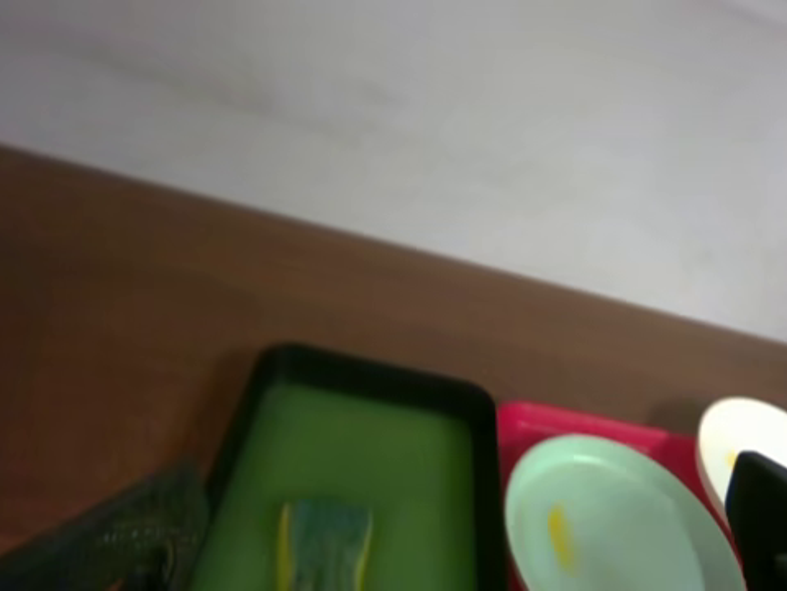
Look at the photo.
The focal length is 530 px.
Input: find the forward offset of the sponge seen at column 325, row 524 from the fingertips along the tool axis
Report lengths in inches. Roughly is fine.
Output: Around 6 in
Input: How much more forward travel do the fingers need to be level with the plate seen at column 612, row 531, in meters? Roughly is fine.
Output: Around 0.22 m
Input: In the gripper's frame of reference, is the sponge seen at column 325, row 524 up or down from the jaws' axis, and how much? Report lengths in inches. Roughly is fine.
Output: Down: 8 in
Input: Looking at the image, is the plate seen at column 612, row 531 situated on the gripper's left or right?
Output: Right
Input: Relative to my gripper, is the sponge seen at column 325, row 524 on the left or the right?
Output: Left
